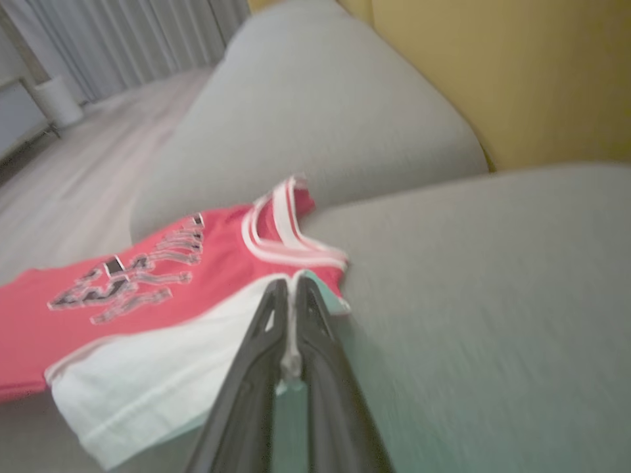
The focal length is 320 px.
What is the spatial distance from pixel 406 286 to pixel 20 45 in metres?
3.66

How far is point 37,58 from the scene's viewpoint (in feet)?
8.37

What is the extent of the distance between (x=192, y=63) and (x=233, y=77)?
2.83 m

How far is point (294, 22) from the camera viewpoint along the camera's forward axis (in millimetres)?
1355

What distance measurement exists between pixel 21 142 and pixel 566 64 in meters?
2.97

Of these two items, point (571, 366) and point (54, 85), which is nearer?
point (571, 366)

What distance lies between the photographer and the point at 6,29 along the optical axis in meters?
2.35

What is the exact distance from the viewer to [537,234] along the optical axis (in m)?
0.25

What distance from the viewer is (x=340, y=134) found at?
488 mm

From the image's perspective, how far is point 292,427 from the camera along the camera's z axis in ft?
0.54

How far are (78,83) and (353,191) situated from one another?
3.98 metres

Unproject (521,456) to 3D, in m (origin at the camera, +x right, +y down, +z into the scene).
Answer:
(0.093, 0.099, 0.143)

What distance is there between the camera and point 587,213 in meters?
0.26

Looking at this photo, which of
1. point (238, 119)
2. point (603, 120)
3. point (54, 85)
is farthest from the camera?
point (54, 85)

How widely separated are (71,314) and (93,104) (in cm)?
385.6

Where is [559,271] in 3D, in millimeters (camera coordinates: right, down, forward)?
(158, 23, 218)

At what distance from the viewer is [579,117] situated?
14.80 inches

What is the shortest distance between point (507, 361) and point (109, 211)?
58.30 inches

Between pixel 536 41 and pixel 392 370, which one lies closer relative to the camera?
pixel 392 370

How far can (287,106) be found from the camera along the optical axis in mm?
595

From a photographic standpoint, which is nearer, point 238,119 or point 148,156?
point 238,119

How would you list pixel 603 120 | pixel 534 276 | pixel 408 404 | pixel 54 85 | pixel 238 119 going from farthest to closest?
pixel 54 85
pixel 238 119
pixel 603 120
pixel 534 276
pixel 408 404

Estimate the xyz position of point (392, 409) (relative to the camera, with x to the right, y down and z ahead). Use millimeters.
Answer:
(40, 90, 166)
